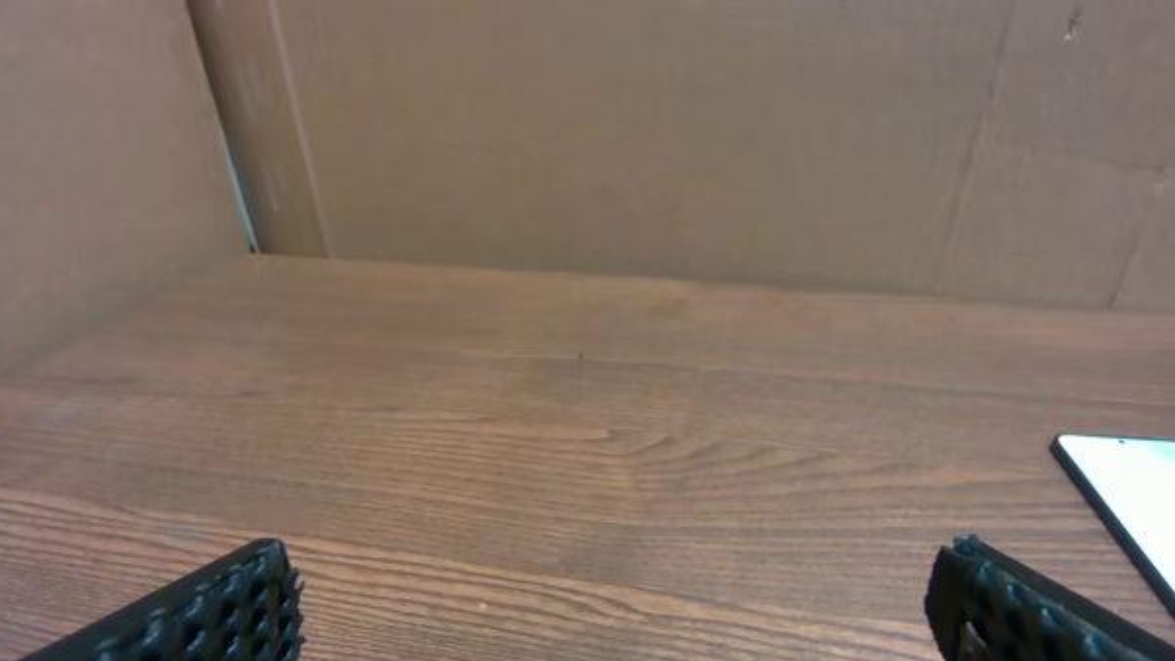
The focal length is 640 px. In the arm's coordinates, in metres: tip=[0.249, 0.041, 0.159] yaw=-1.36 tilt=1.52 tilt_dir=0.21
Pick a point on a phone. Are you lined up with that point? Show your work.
Phone: at (1150, 484)
Where the gripper would land, going straight down: below the image
Offset right in the image ≈ 0.295 m
Offset up in the image ≈ 0.194 m
Image right, in the arm's axes = (cos(yaw), sin(yaw)) = (cos(-1.36), sin(-1.36)) = (0.209, -0.978)
Image up, in the arm's axes = (-sin(yaw), cos(yaw)) = (0.978, 0.209)
Move = offset right · image right + offset up · image up = 0.295 · (0.209, -0.978) + 0.194 · (0.978, 0.209) = (0.251, -0.248) m
Target = tip + move = (0.249, 0.041) + (0.251, -0.248) = (0.500, -0.207) m
Distance to move = √(0.251² + (-0.248)²) = 0.353 m
Lined up (within 0.02 m)? 0.353 ≥ 0.02, so no
